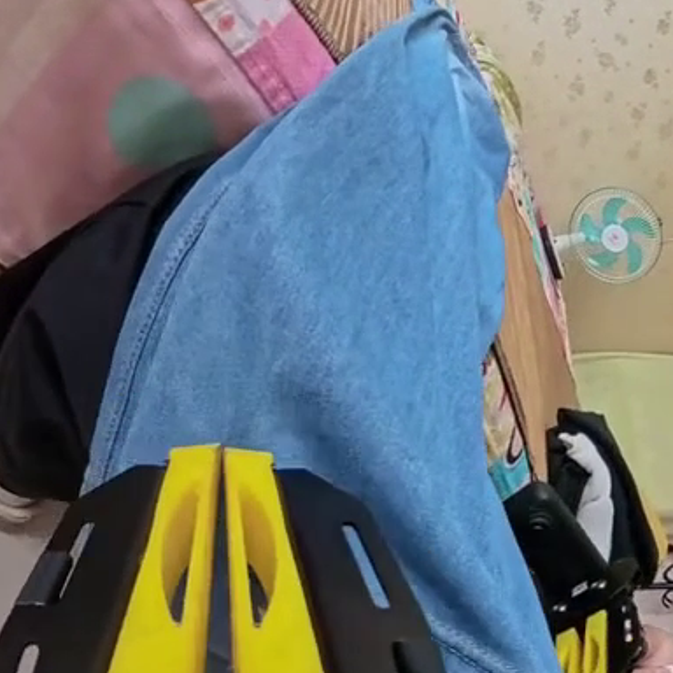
Which is farther from the spot the photo was taken from, the fan at <616, 235> or the spot at <235, 39>?
Answer:
fan at <616, 235>
What's the z-distance of the spot at <174, 130> from the camera, in cm?
Answer:
27
Measure the straight-line distance from the fan at <616, 235> to the spot at <235, 39>. Report lengths in cm.
Answer:
201
how far behind the spot at <621, 240>, depth-wise, is the spot at <656, 456>, in cm?
Answer:
50
Compared with the spot at <531, 181>, is the spot at <85, 111> closer to the camera? Yes or no?
Answer:
Yes
Can you tell how far the spot at <533, 153> is from the camera, in cm?
Answer:
198
